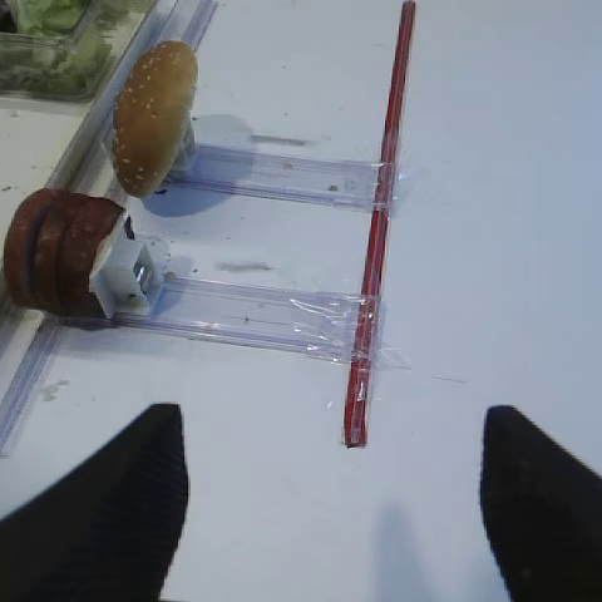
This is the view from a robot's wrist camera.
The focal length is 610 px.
**Question:** What distance is the red strip from the robot's fingertips?
**Answer:** about 27.3 centimetres

